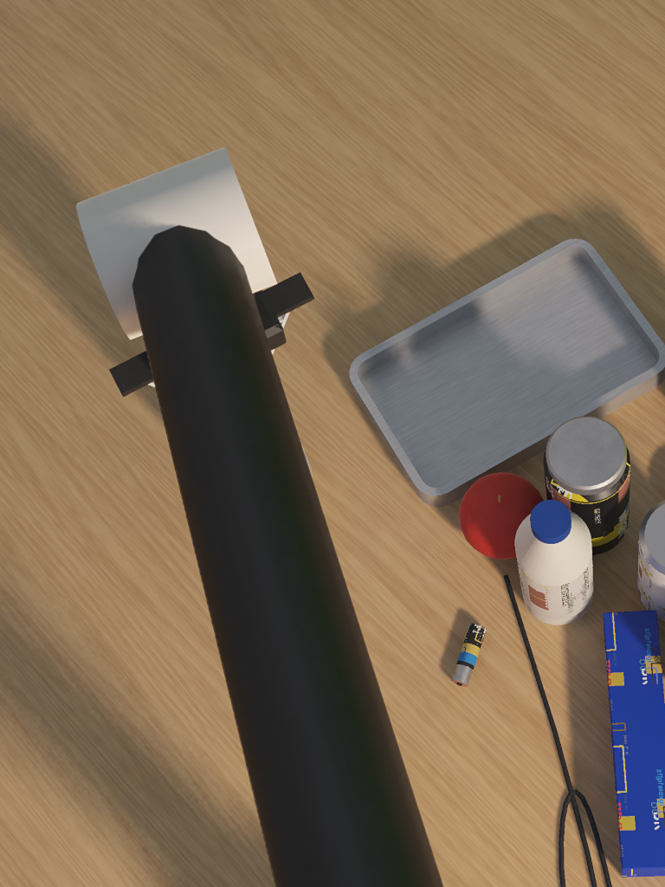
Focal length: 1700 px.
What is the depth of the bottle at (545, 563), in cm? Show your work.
True size ≈ 5.6 cm
Edges: (518, 567), (591, 557)
Size in the image = sqrt((591 - 518)^2 + (567 - 557)^2) = 74 px
Distance = focal length * true size / size in the image = 1700 * 5.6 / 74 = 128.6 cm
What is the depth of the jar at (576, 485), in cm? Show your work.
True size ≈ 6.3 cm
Edges: (545, 485), (629, 485)
Size in the image = 629 - 545 = 84 px
Distance = focal length * true size / size in the image = 1700 * 6.3 / 84 = 127.5 cm
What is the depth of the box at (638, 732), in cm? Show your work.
True size ≈ 20.2 cm
Edges: (630, 611), (649, 876)
Size in the image = sqrt((649 - 630)^2 + (876 - 611)^2) = 266 px
Distance = focal length * true size / size in the image = 1700 * 20.2 / 266 = 129.1 cm
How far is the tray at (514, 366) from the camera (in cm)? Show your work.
True size ≈ 24.5 cm
Edges: (384, 440), (632, 300)
Size in the image = sqrt((632 - 384)^2 + (440 - 300)^2) = 285 px
Distance = focal length * true size / size in the image = 1700 * 24.5 / 285 = 146.1 cm
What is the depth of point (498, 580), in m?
1.41
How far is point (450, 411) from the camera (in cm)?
147.1
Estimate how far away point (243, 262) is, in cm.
87.5
